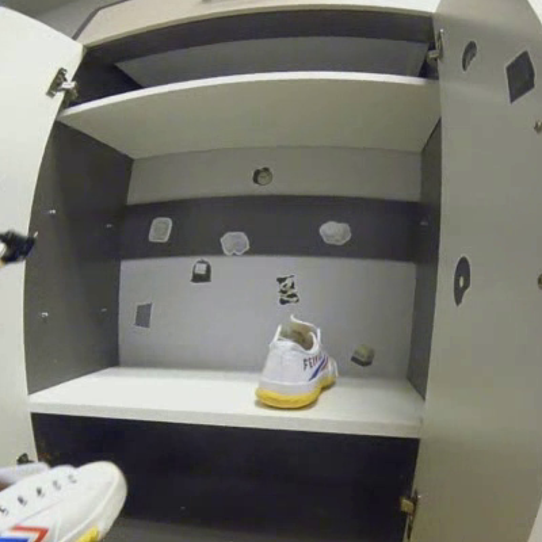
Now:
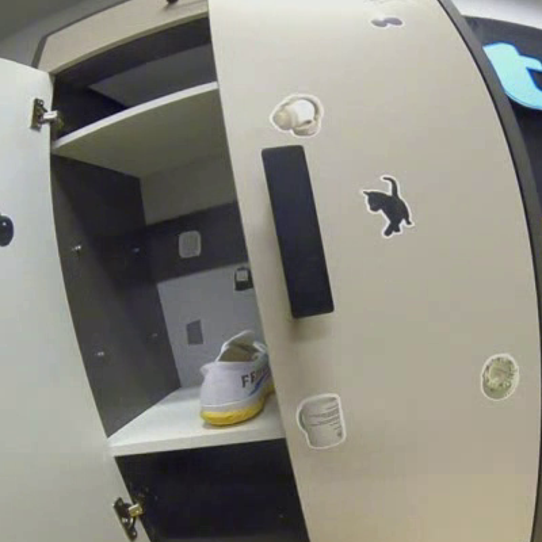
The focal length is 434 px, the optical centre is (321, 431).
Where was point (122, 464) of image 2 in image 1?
[39, 422]
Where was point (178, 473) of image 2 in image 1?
[95, 443]
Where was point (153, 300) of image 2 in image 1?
[113, 276]
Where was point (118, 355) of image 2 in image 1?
[61, 320]
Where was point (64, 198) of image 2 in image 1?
[53, 163]
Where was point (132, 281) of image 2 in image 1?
[95, 254]
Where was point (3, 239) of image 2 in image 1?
out of view
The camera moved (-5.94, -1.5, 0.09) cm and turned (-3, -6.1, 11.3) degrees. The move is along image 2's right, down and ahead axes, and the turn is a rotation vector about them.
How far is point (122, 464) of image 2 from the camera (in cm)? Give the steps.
Match in image 1: (39, 422)
Lens distortion: too large to triangulate
Depth by eye ≈ 49.5 cm
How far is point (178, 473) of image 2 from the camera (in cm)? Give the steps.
Match in image 1: (95, 443)
Lens distortion: too large to triangulate
Depth by eye ≈ 64.7 cm
